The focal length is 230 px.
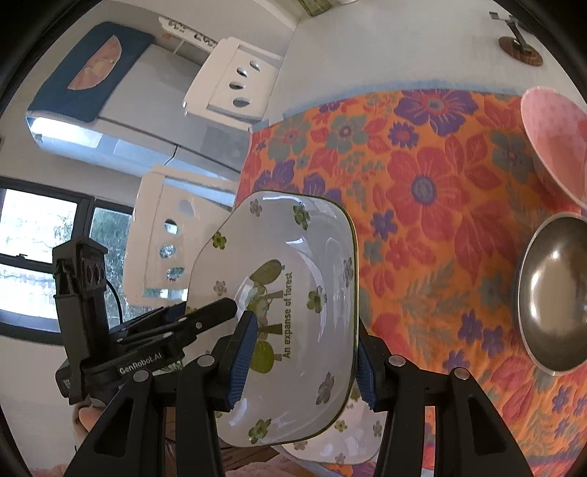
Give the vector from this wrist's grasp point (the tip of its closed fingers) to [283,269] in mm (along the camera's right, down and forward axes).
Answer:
(-8, -29, 11)

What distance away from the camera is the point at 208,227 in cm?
57.4

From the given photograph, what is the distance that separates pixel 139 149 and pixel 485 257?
1112 millimetres

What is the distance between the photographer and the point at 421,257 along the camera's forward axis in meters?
0.199

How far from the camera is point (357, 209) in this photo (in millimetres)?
252

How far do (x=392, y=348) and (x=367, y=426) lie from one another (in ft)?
0.313

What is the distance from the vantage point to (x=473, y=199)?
0.543ft

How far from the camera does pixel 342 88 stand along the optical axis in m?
0.283

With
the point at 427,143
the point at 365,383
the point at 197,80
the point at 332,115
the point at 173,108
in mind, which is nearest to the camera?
the point at 365,383

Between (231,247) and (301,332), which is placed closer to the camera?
(301,332)

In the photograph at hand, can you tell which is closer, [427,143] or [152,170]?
[427,143]

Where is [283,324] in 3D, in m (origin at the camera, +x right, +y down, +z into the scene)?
(-0.006, 0.042, 0.134)

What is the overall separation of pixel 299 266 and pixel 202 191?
1.793 ft

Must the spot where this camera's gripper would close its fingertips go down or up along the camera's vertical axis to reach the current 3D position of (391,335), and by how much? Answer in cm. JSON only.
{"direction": "down", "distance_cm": 4.5}

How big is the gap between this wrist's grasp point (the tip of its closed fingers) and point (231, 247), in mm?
74

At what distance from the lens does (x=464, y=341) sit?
0.155m

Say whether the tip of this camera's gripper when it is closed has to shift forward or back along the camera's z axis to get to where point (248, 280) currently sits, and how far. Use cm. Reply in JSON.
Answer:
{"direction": "forward", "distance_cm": 2.6}

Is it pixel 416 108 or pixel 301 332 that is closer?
pixel 301 332

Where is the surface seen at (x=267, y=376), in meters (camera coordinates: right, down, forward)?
(-0.019, 0.082, 0.137)

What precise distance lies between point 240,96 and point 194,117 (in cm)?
14.3

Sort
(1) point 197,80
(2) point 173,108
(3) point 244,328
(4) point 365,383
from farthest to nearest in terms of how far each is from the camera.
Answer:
(2) point 173,108 > (1) point 197,80 > (3) point 244,328 > (4) point 365,383

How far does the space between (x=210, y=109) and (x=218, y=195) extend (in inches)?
9.97

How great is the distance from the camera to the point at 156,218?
0.482 meters

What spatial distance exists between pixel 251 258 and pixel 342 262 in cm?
6.9

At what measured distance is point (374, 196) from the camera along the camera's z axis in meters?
0.241

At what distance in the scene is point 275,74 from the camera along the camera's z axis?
49.5cm

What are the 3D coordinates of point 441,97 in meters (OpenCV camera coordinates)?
(0.185, -0.201, 0.180)
